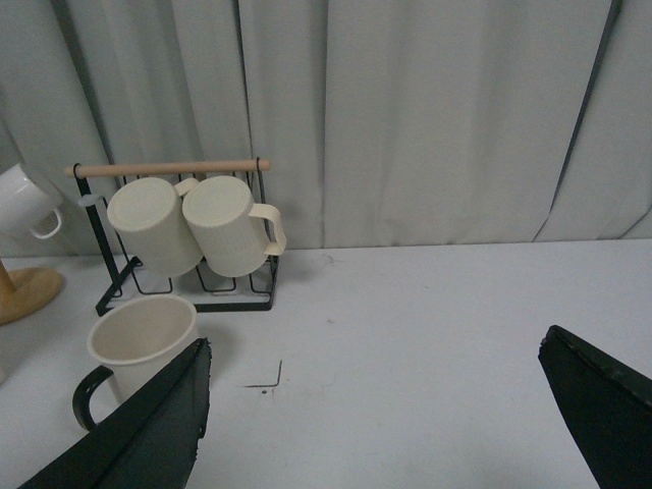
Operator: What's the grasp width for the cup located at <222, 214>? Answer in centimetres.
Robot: 9.1 cm.
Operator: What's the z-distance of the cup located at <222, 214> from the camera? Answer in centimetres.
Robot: 41.9 cm.
